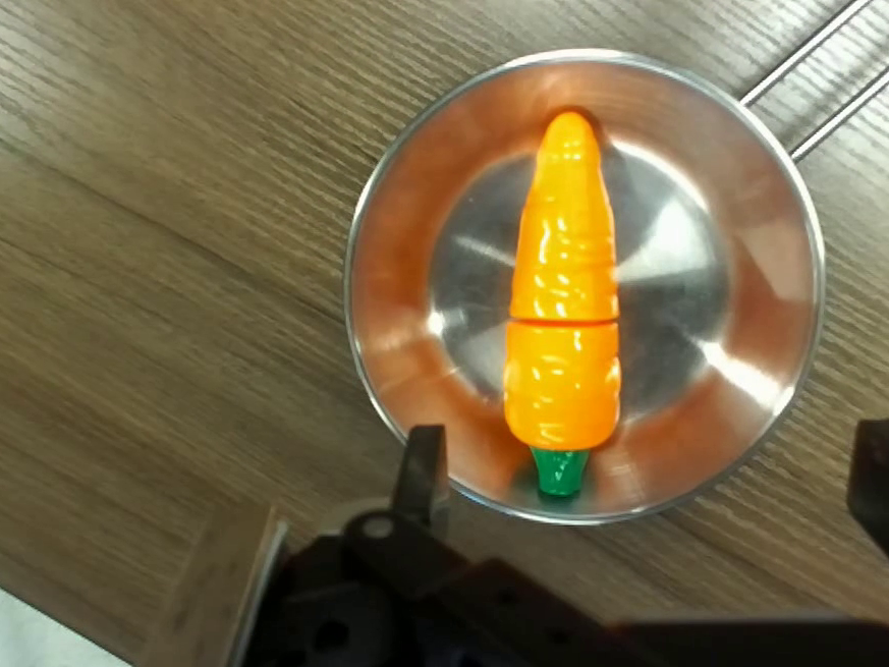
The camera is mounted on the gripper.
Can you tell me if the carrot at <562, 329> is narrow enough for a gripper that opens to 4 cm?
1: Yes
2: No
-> 1
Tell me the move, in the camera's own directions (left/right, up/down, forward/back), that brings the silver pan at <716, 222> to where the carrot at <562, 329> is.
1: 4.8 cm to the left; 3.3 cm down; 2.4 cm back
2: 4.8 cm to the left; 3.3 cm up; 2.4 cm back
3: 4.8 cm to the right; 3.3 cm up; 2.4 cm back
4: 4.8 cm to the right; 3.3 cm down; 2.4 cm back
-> 1
